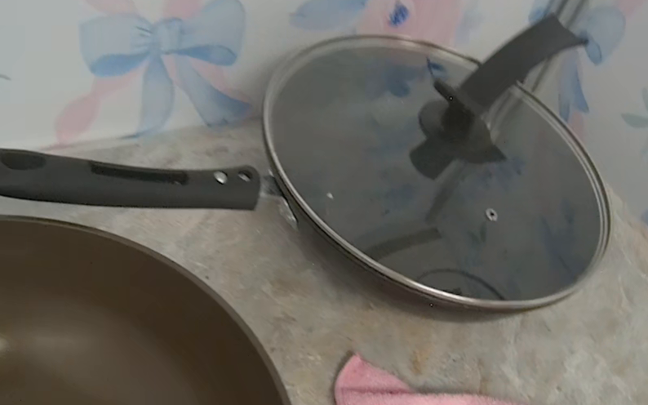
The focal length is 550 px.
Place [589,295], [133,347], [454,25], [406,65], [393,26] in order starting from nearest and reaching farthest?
[133,347], [589,295], [406,65], [393,26], [454,25]

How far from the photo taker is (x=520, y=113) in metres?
0.560

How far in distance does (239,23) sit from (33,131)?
0.668 ft

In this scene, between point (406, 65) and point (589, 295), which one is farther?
point (406, 65)

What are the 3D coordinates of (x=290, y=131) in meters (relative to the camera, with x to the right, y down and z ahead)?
(-0.026, -0.051, 0.465)

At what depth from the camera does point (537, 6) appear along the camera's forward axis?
741 mm

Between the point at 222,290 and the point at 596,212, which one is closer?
the point at 222,290

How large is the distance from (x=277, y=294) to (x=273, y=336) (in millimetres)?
39

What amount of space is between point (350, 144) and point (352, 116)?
4.0cm

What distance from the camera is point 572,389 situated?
44.7 centimetres

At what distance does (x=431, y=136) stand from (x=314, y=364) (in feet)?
0.666

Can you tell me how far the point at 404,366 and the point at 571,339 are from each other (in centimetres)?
17.6

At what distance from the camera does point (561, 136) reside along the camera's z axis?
545mm

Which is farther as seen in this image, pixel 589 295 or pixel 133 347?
pixel 589 295

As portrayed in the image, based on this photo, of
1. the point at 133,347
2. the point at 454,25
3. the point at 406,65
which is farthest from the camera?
the point at 454,25

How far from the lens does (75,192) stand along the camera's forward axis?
0.330 m

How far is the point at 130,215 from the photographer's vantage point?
1.527 feet

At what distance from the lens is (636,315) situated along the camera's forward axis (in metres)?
0.526

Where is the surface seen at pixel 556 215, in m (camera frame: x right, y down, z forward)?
(0.211, 0.013, 0.490)

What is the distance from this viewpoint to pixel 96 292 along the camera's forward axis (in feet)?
1.172

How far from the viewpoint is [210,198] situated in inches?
15.03

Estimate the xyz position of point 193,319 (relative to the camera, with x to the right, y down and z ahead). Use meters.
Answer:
(-0.080, 0.069, 0.337)

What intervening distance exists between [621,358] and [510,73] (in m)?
0.266
